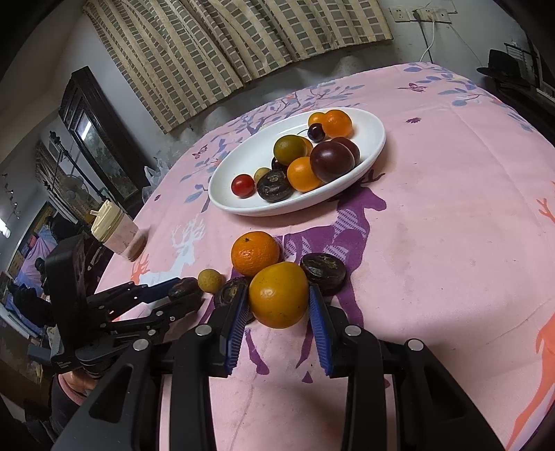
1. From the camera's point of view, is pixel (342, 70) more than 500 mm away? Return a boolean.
true
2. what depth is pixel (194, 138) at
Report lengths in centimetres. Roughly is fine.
around 127 cm
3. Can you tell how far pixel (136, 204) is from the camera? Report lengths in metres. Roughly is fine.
around 1.58 m
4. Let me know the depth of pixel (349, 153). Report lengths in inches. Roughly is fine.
around 7 in
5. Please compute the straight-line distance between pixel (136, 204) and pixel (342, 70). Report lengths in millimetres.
around 1846 mm
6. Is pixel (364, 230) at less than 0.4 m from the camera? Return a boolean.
true
